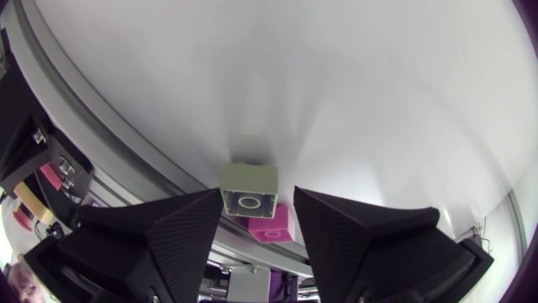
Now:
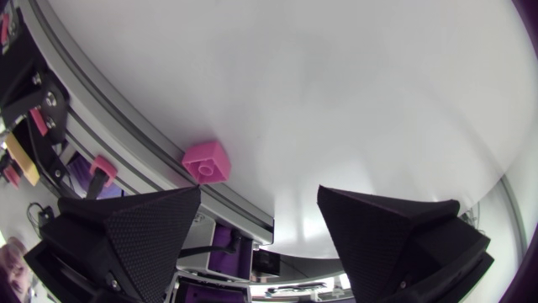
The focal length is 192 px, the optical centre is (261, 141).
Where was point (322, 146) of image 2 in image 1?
[382, 202]
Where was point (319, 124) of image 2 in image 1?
[387, 187]
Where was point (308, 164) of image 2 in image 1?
hidden
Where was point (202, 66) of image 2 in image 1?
[291, 139]
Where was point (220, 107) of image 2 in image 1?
[300, 178]
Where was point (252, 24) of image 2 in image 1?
[364, 101]
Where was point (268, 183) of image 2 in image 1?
hidden
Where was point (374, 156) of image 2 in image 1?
[419, 202]
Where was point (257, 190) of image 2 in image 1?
hidden
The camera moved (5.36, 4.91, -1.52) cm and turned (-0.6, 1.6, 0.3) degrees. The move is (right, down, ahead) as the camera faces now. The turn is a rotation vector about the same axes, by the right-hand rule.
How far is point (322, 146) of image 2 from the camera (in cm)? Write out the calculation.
Same point in image 1: (382, 202)
Lens distortion: too large to triangulate
Depth by eye: about 16.2 cm
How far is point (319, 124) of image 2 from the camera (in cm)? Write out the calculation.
Same point in image 1: (387, 187)
Lens distortion: too large to triangulate
Depth by eye: about 14.6 cm
